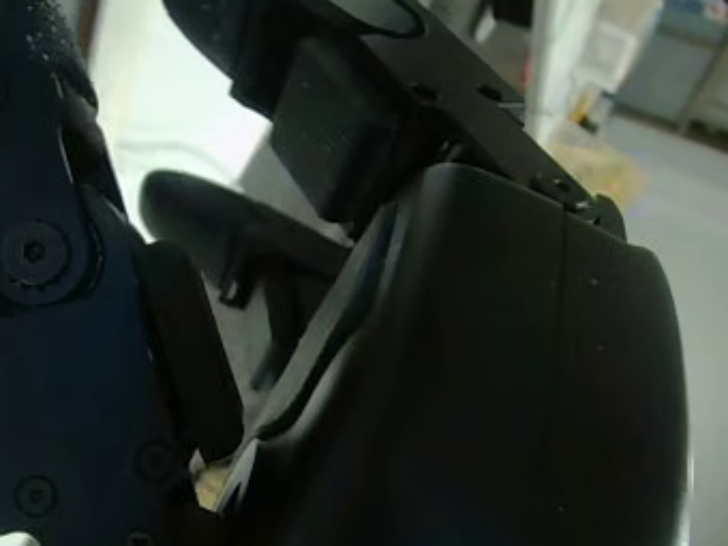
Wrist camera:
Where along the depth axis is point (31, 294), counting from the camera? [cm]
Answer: About 6.6 centimetres from the camera.
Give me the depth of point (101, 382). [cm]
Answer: Looks like 6.7 centimetres.
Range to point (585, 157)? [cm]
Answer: The camera is 176.6 centimetres from point (585, 157).
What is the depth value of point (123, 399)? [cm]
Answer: Roughly 6.7 centimetres from the viewpoint.
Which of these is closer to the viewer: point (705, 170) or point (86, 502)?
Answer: Point (86, 502), by the look of it.
